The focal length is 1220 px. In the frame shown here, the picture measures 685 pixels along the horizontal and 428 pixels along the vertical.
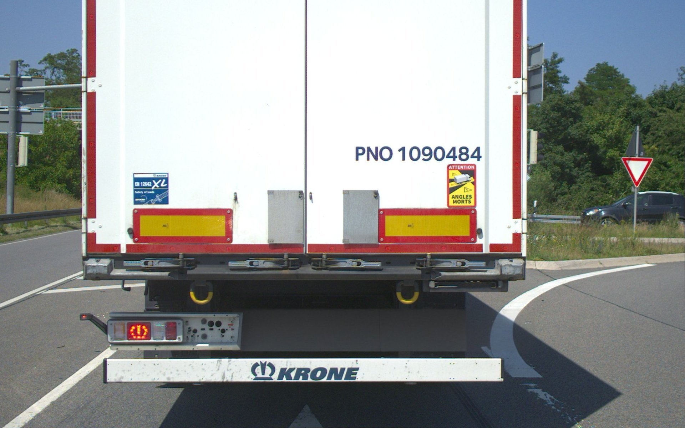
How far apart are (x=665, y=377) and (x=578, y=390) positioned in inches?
46.3

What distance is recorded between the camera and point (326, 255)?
696 centimetres

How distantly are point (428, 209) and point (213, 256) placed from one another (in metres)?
1.32

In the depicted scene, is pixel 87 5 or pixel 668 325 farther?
pixel 668 325

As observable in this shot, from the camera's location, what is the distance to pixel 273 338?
726cm

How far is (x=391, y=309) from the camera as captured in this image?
9530mm

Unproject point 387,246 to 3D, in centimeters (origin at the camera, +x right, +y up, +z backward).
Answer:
(27, -21, -699)

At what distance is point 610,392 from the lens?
957cm

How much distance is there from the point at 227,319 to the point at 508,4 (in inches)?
131

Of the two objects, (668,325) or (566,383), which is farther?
(668,325)

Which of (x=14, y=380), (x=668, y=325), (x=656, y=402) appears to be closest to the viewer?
(x=656, y=402)

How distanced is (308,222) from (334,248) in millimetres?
270

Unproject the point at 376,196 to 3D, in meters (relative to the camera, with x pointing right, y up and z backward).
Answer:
(0.22, 0.08, -7.34)

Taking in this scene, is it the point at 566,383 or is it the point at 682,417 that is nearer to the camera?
the point at 682,417

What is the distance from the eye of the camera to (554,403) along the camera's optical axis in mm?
9073

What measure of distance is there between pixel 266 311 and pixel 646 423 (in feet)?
10.8

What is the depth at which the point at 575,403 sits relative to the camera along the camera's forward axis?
357 inches

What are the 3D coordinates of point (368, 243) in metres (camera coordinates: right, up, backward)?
(0.17, -0.20, -7.29)

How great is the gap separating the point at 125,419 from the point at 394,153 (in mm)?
2428

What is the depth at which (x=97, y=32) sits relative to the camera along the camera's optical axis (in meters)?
6.94

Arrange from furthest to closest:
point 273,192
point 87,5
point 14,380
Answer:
1. point 14,380
2. point 273,192
3. point 87,5

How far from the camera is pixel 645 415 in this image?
28.2 ft

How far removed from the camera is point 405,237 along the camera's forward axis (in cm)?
696
